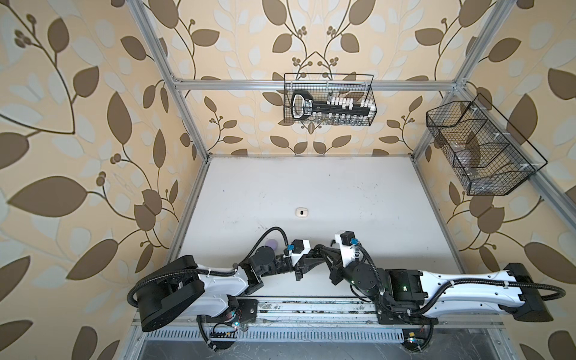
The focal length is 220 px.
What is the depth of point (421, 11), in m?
0.75
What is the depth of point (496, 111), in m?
0.72
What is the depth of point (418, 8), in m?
0.74
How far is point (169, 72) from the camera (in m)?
0.90
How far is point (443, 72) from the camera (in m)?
0.90
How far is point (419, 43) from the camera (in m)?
0.82
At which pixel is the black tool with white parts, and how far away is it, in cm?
(303, 107), 85.7 cm
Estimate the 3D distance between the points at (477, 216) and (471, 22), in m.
0.70
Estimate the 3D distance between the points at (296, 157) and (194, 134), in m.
0.55
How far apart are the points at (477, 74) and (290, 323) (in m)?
1.14
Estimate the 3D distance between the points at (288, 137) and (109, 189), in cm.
76.7
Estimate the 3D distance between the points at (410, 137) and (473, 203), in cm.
43.1
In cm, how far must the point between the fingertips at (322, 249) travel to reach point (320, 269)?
6.9
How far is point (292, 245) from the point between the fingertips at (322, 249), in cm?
11.8
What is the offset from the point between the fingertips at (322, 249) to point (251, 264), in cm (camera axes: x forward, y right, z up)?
-8.5, -20.3, -1.3
